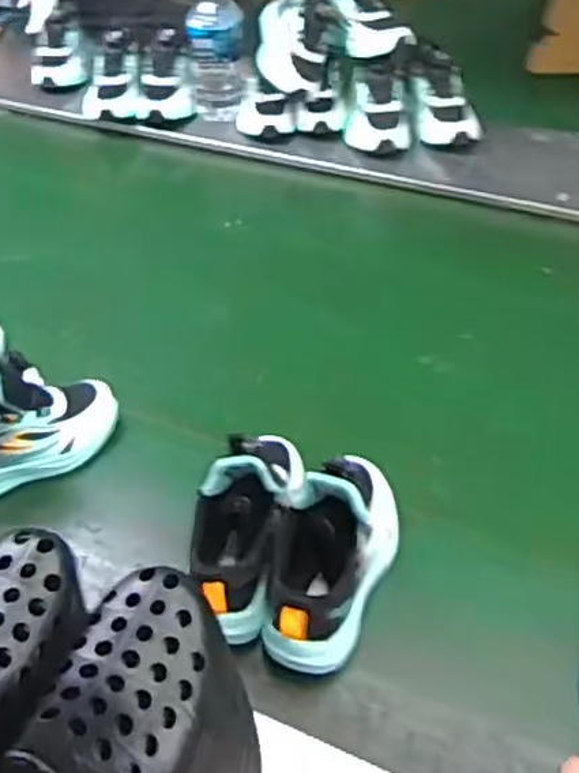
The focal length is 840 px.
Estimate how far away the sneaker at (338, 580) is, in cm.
68.3
